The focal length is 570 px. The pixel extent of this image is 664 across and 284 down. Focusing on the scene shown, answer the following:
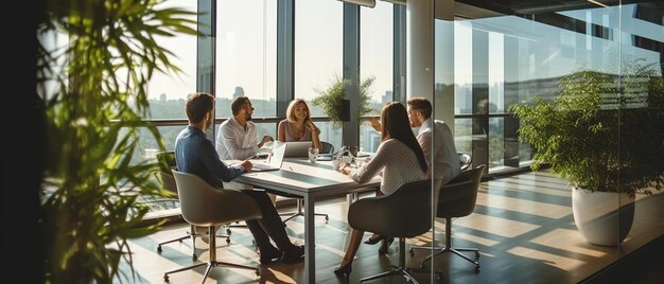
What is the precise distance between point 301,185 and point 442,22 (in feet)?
4.49

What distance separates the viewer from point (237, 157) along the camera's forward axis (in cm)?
539

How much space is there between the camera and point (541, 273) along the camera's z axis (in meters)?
3.87

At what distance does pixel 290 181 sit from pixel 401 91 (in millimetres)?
1049

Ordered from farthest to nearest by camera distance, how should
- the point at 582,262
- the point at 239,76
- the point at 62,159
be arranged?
the point at 239,76
the point at 582,262
the point at 62,159

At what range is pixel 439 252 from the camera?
10.6 feet

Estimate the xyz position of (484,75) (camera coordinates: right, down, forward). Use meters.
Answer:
(0.93, -0.41, 3.47)

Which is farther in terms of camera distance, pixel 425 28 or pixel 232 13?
pixel 232 13

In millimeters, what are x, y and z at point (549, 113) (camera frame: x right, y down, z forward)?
(1537, -198, 3984)

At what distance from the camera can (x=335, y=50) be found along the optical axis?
752 cm

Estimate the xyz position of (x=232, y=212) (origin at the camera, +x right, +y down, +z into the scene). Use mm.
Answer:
(-689, 490, 3926)

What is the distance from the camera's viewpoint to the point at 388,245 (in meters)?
3.50

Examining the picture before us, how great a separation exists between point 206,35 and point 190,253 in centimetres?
279

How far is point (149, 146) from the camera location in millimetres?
1754

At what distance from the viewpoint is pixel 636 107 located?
15.7 feet

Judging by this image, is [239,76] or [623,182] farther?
[239,76]

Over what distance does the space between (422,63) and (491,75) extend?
58 cm

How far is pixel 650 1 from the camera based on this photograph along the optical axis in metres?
4.99

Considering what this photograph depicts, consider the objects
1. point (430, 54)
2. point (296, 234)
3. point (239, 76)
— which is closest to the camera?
point (430, 54)

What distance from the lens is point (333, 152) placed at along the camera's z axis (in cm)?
601

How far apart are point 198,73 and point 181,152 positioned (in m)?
1.00

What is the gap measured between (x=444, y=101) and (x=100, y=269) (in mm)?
2190
